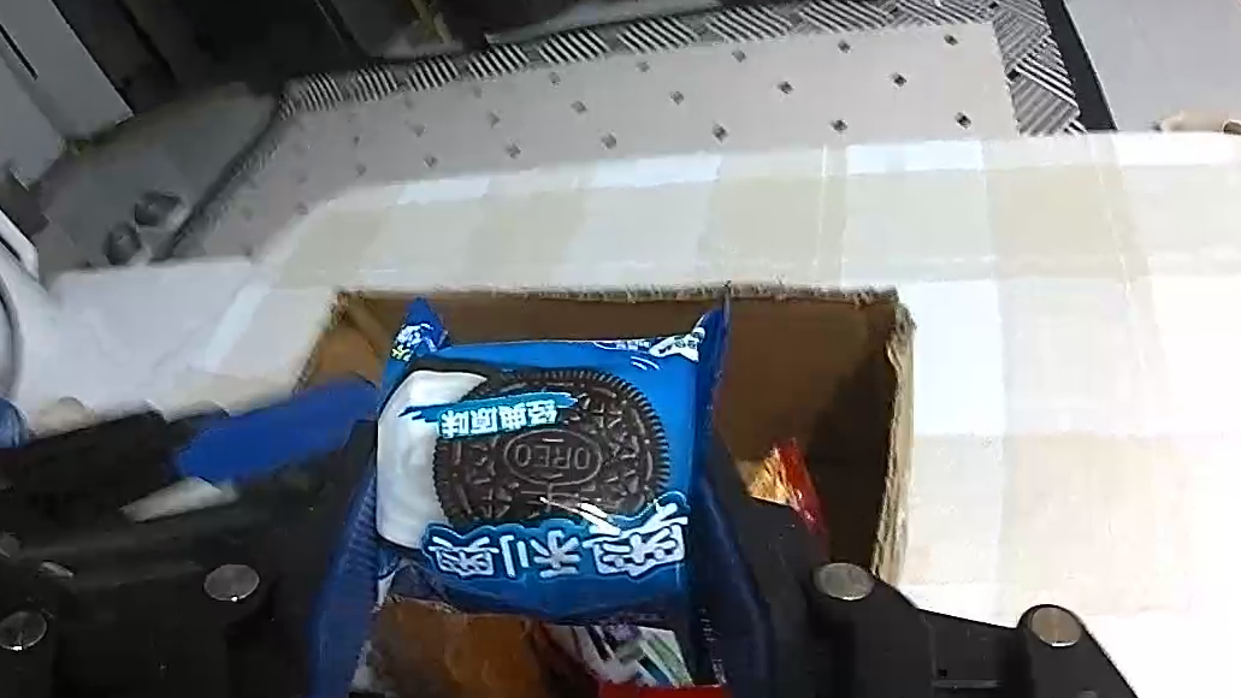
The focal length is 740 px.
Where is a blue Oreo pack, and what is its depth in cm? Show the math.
Location: (531, 467)
Opposite edges: (376, 457), (695, 468)
Apparent size = sqrt((695 - 376)^2 + (468 - 457)^2) = 319 px
Actual size: about 4.8 cm
Distance from the camera = focal length * actual size / apparent size = 740 * 4.8 / 319 = 11.1 cm
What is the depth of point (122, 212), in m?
2.237
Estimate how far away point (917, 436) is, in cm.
26.4
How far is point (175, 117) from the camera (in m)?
2.656
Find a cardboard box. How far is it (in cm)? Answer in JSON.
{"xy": [817, 364], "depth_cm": 20.9}
